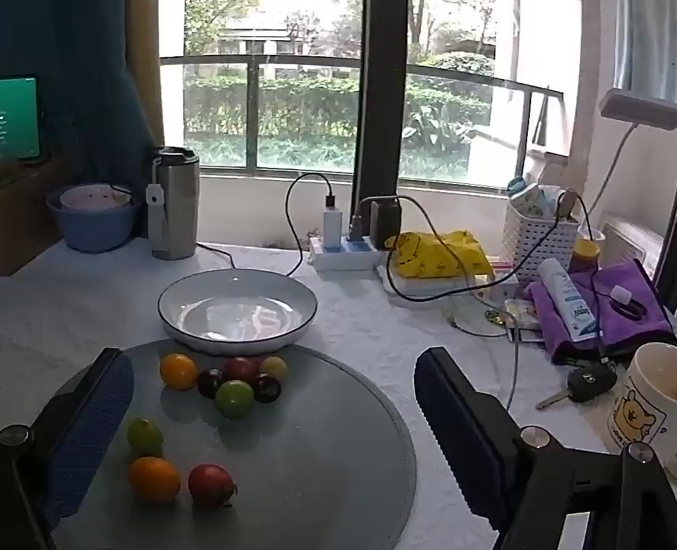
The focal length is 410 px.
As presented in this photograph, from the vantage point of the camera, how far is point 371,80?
0.611m

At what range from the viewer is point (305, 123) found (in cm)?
200.8

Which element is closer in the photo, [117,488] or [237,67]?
[117,488]

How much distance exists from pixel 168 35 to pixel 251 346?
193.9 centimetres

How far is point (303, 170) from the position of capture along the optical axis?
2.130 m

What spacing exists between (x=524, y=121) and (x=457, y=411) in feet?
7.776

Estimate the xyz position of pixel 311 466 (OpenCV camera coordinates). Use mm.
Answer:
(-16, 146, 291)

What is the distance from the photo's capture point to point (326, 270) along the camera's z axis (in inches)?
24.04

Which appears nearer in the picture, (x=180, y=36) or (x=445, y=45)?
(x=180, y=36)

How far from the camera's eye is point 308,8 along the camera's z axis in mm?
1623

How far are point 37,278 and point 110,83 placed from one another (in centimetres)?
30.7

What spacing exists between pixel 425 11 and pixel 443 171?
0.906 meters

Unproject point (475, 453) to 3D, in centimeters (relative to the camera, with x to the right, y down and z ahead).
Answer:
(3.1, 3.9, 8.1)

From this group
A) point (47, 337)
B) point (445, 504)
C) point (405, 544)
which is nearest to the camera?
point (405, 544)

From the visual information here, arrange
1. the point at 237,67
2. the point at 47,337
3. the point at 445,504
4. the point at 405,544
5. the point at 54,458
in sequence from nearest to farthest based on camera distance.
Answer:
the point at 54,458 < the point at 405,544 < the point at 445,504 < the point at 47,337 < the point at 237,67

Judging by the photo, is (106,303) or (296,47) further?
(296,47)

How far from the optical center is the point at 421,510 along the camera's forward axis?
26.0 cm

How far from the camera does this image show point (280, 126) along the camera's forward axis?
2.005m

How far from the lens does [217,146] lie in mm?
2033

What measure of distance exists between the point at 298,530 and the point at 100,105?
648 mm

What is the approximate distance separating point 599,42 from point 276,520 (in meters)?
2.438

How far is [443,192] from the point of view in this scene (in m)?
2.108

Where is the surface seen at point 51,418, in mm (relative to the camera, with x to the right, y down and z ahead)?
(-60, 33, 69)
